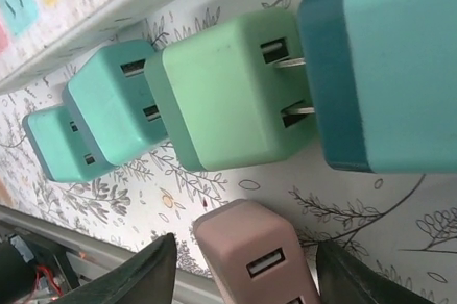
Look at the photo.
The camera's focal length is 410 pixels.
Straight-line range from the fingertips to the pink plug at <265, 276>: 2.3cm.
